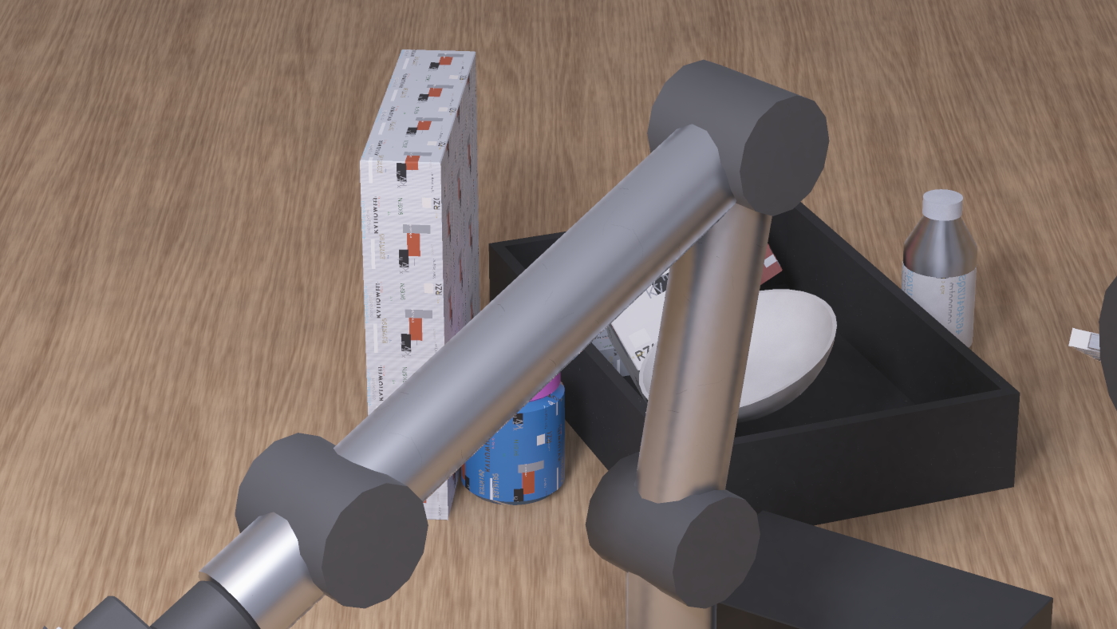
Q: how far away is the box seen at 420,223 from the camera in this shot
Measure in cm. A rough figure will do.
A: Around 214 centimeters.
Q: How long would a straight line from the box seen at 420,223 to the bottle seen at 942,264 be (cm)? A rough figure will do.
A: Around 47 centimeters.
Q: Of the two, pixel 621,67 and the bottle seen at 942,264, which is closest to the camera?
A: The bottle seen at 942,264.
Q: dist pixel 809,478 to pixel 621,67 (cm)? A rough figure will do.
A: Around 91 centimeters.
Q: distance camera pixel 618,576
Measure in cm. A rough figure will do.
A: Around 216 centimeters.
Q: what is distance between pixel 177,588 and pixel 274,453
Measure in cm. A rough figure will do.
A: Around 51 centimeters.
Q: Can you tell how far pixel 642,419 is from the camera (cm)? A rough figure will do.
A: Around 222 centimeters.
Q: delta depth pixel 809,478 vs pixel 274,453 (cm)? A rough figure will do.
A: Around 54 centimeters.
